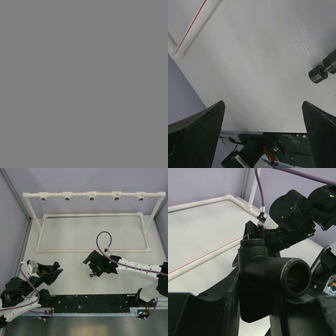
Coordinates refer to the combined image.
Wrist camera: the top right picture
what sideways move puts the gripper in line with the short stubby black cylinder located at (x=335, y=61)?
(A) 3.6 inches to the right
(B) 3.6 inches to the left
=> A
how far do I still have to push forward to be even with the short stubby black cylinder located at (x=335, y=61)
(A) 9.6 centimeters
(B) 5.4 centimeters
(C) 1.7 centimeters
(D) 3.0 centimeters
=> B
